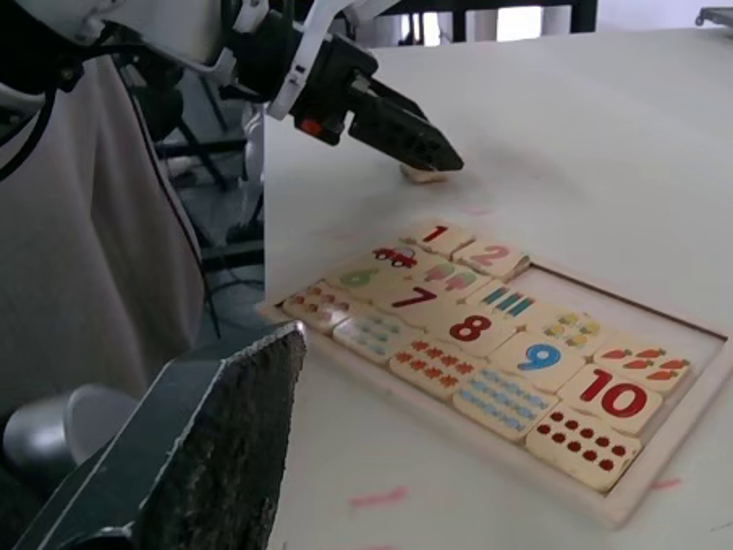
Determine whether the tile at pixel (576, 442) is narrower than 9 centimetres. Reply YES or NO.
YES.
